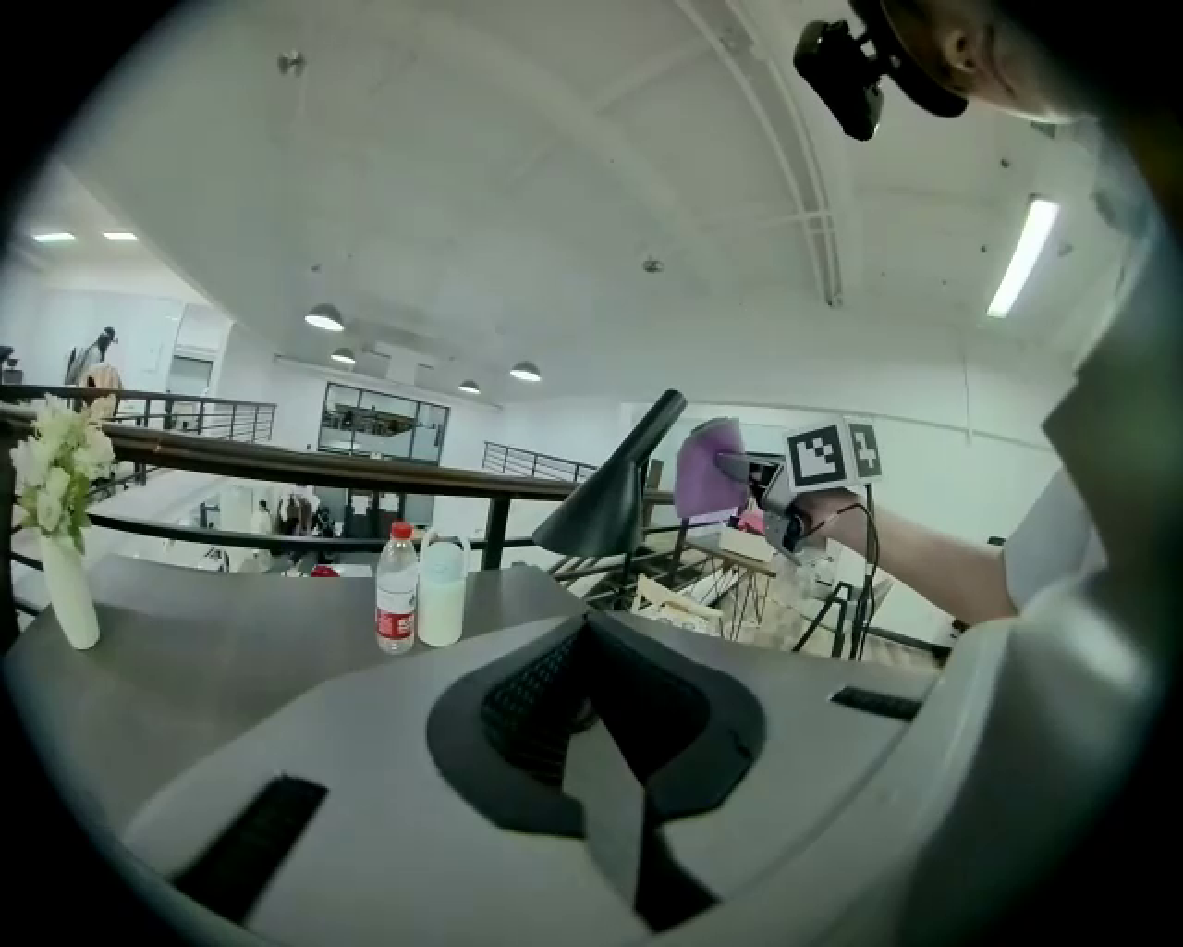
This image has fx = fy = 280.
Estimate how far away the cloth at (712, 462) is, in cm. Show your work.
Physical span ≈ 14.3 cm
Edges: (712, 420), (712, 520)
Apparent span = 520 - 420 = 100 px
Distance from the camera = focal length * physical span / apparent span = 280 * 14.3 / 100 = 40.0 cm
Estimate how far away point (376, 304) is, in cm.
360.0
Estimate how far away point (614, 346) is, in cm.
422.8
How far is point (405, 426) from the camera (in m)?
5.75
